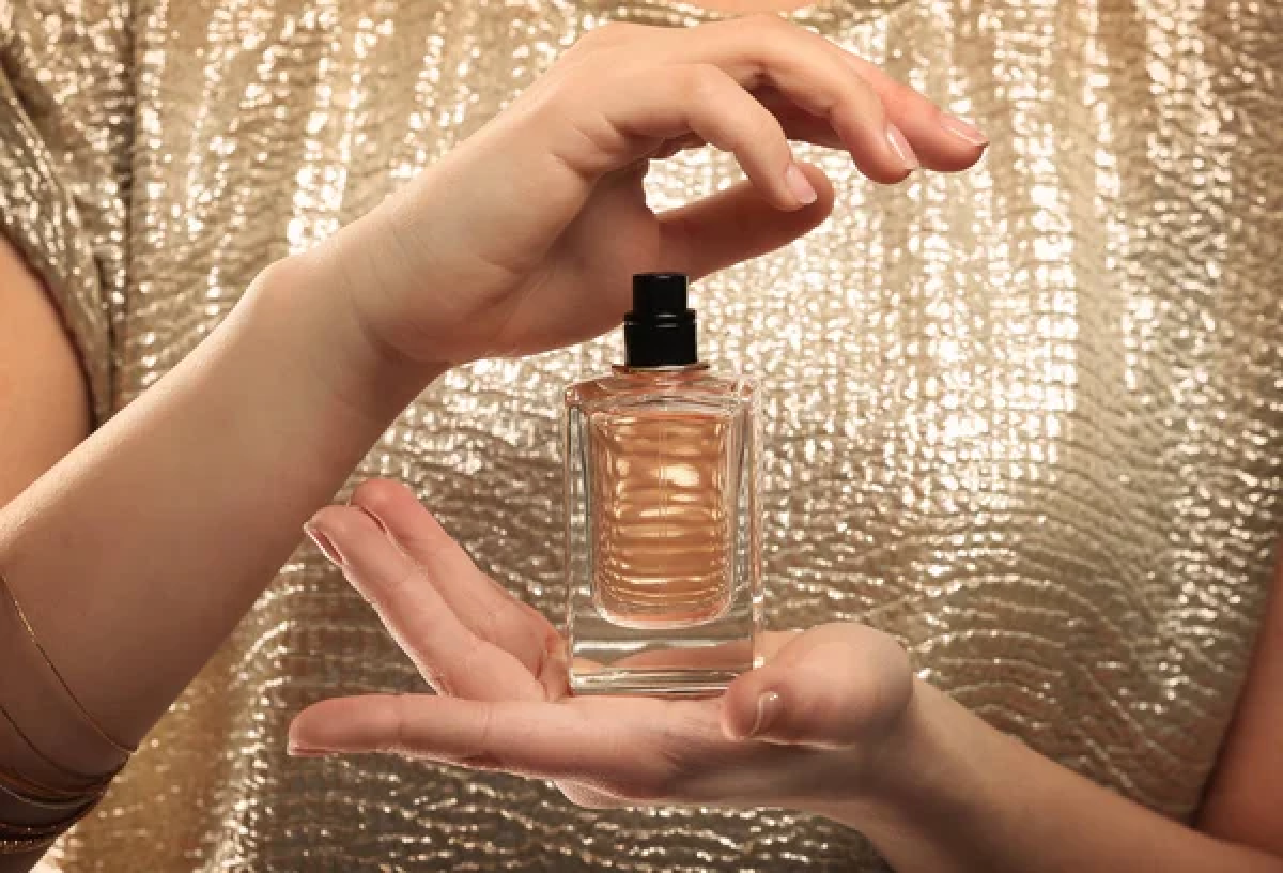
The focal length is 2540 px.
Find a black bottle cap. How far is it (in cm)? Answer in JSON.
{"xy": [659, 324], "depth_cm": 68.8}
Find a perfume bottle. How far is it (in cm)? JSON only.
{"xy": [663, 510], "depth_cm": 71.0}
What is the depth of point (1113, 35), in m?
0.881
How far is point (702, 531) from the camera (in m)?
0.714
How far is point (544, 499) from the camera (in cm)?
84.8
